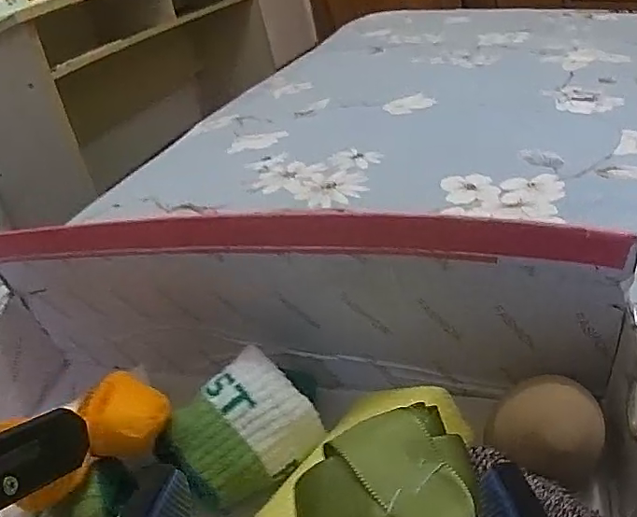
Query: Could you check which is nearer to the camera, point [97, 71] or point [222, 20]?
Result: point [97, 71]
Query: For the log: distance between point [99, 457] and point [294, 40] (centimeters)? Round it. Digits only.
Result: 324
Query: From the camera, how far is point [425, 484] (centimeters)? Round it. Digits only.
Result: 13
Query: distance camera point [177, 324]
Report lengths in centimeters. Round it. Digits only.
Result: 24
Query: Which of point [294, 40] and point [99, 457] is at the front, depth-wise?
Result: point [99, 457]
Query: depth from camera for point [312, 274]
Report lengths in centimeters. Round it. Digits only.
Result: 20
